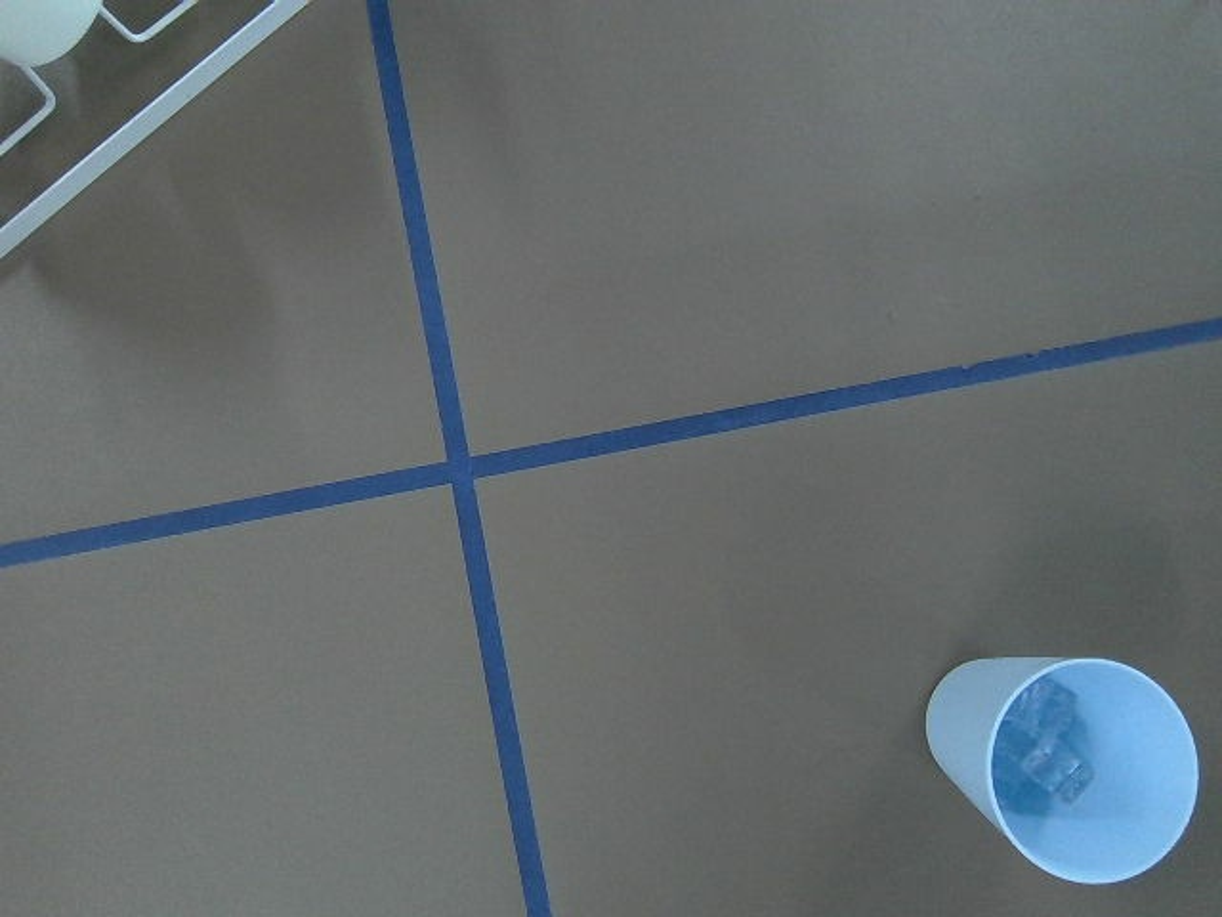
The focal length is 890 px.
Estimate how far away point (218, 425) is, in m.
0.393
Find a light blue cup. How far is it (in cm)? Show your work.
Position in the image: (965, 747)
Edge pixels: (993, 826), (1149, 677)
Size in pixels = sqrt((1149 - 993)**2 + (826 - 677)**2) = 216 px
Physical size ~ 7.7 cm
Distance = focal length * physical size / size in pixels = 890 * 7.7 / 216 = 31.7 cm
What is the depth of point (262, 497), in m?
0.391
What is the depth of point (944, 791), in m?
0.391
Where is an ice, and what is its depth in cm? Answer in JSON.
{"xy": [1049, 751], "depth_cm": 37.1}
